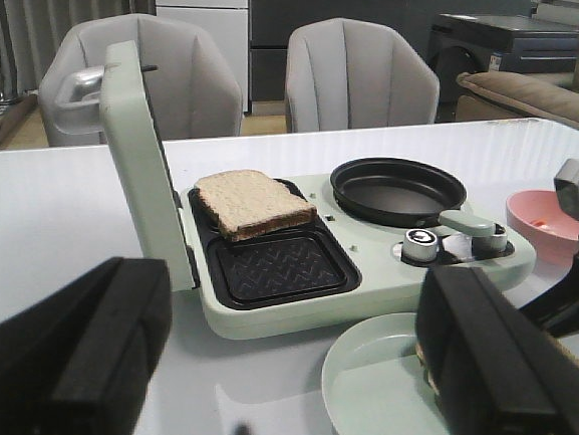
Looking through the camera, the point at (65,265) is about 57 centimetres away.
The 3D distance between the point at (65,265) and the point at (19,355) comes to 54 centimetres.
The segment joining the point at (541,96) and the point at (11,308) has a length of 163 centimetres.
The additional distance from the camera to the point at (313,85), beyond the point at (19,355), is 130 centimetres.
